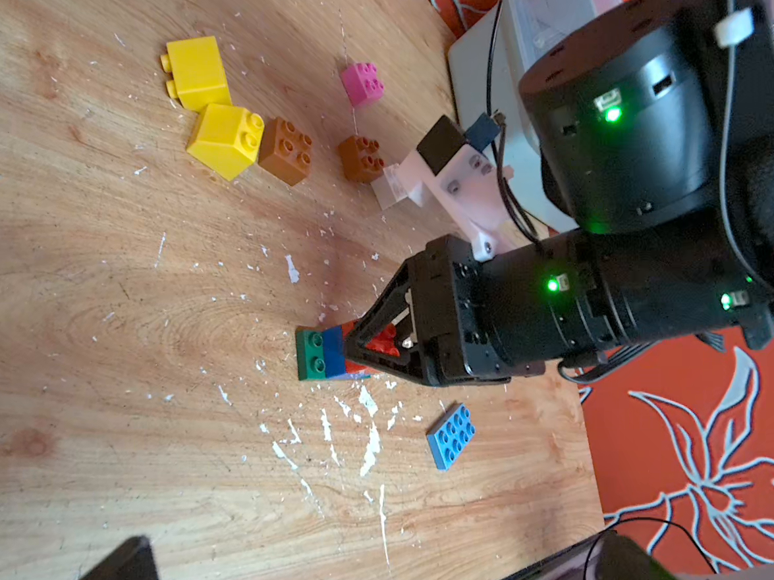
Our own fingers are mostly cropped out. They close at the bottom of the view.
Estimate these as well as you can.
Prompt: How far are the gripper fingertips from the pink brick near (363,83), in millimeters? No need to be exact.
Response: Estimated at 404 millimeters.

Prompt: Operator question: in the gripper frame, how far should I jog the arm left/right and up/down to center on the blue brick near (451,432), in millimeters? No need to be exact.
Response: Move the gripper 74 millimeters to the right and 192 millimeters down.

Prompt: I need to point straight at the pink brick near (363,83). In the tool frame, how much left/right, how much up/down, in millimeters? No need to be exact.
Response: The sideways and vertical offset from the gripper's axis to the pink brick near (363,83) is 7 millimeters to the left and 75 millimeters up.

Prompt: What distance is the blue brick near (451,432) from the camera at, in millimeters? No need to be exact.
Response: The depth is 406 millimeters.

